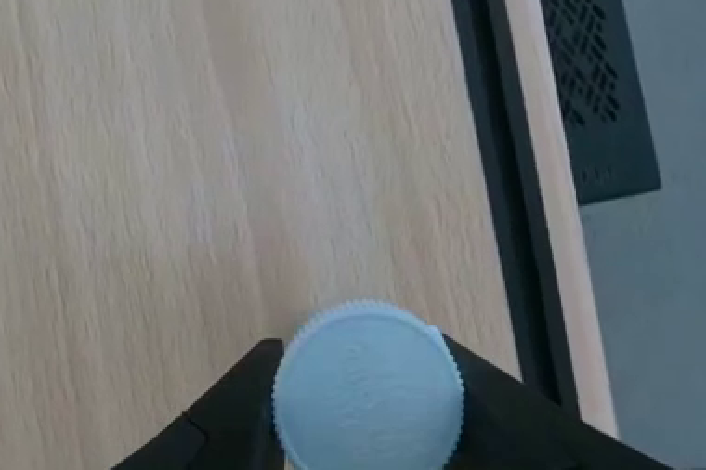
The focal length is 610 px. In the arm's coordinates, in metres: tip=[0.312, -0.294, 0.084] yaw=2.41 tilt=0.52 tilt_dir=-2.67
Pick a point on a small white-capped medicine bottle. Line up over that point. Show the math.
Small white-capped medicine bottle: at (370, 400)
Spot straight below the gripper: (343, 363)
Offset right in the picture ≈ -0.004 m
Offset up in the picture ≈ -0.004 m
Picture right, in the arm's axes = (cos(yaw), sin(yaw)) = (cos(2.41), sin(2.41)) = (-0.744, 0.668)
Picture up, in the arm's axes = (-sin(yaw), cos(yaw)) = (-0.668, -0.744)
Move = offset right × picture right + offset up × picture up = -0.004 × (-0.744, 0.668) + (-0.004) × (-0.668, -0.744) = (0.006, 0.000) m
Goal = tip + move = (0.312, -0.294) + (0.006, 0.000) = (0.318, -0.294) m
Distance to move = √(0.006² + 0.000²) = 0.006 m
Already lined up (within 0.02 m)? 0.006 < 0.02, so yes
